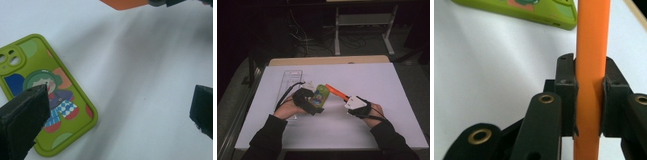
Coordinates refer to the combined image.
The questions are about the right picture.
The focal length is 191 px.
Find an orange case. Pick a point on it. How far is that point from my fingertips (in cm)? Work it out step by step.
Where the fingertips would meet: at (579, 66), depth: about 11.2 cm
Orange case: at (593, 16), depth: about 7.4 cm
Forward = object depth - fingertip depth = 7.4 - 11.2 = -3.8 cm
Right of the fingertips: about 0.3 cm
Down from the fingertips: about -2.2 cm
Total distance = sqrt(forward^2 + right^2 + down^2) = sqrt((-3.8)^2 + 0.3^2 + (-2.2)^2) = 4.4 cm
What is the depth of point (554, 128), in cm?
5.4
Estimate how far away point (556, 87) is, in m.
0.07
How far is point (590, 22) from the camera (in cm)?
7.5
